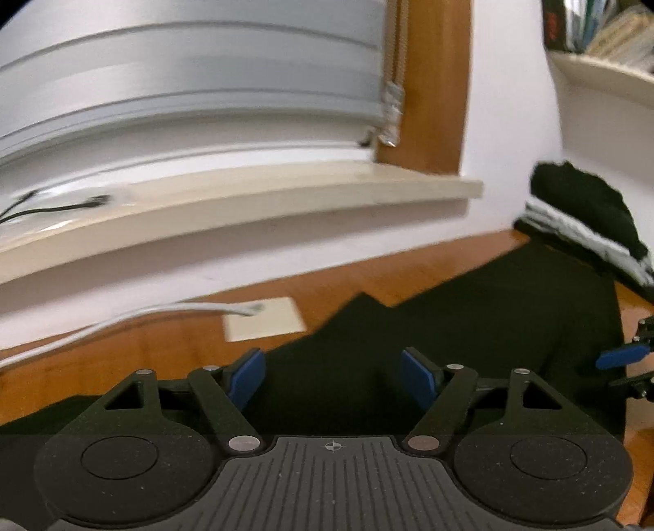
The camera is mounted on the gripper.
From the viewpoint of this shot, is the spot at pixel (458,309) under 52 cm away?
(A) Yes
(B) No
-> A
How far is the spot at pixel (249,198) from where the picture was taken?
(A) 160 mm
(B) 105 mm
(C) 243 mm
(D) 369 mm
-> C
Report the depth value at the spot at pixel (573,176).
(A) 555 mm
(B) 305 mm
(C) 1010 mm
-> A
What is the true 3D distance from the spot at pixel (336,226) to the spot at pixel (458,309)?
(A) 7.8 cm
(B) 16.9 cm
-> B
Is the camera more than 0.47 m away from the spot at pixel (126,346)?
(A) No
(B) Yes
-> A
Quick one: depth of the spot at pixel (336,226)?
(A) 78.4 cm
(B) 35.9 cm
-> B
